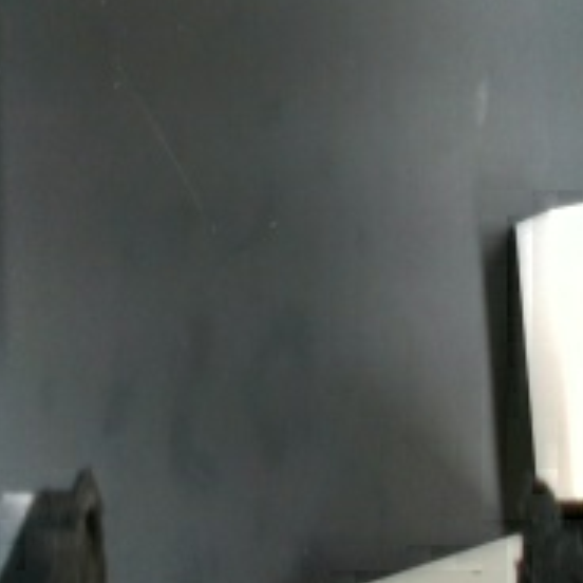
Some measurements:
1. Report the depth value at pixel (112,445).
226 mm
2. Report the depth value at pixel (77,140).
228 mm
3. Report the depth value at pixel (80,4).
230 mm
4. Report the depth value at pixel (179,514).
227 mm
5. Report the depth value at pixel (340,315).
236 mm
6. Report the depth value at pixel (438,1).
245 mm
